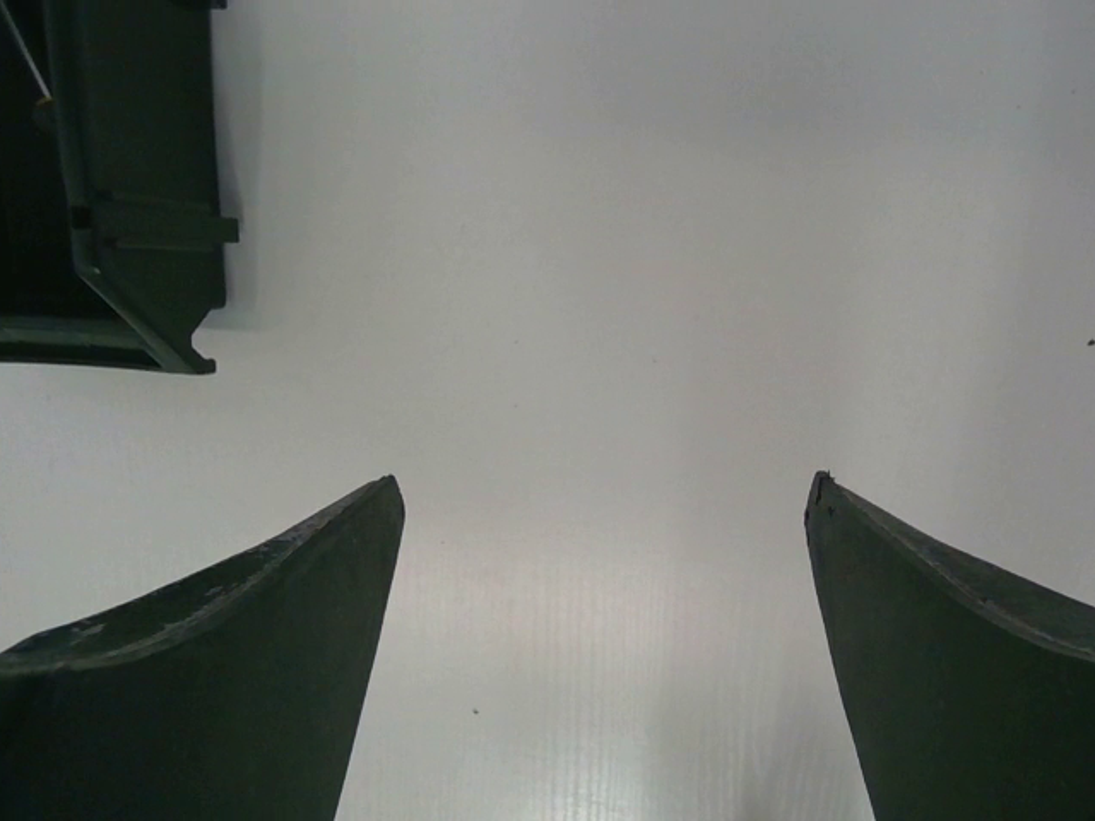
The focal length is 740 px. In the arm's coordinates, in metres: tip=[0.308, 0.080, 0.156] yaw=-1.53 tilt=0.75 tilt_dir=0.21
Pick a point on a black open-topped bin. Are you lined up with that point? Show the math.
Black open-topped bin: at (47, 274)
Spot straight below the gripper: (662, 395)
Gap right in the image: about -0.263 m
Gap up in the image: about 0.048 m
Image right, in the arm's axes = (cos(yaw), sin(yaw)) = (cos(-1.53), sin(-1.53)) = (0.041, -0.999)
Image up, in the arm's axes = (-sin(yaw), cos(yaw)) = (0.999, 0.041)
Move = gap right * image right + gap up * image up = -0.263 * (0.041, -0.999) + 0.048 * (0.999, 0.041) = (0.037, 0.265) m
Goal = tip + move = (0.308, 0.080) + (0.037, 0.265) = (0.345, 0.345) m
Length of the move = sqrt(0.037^2 + 0.265^2) = 0.268 m
Lined up (within 0.02 m)? 0.268 >= 0.02, so no
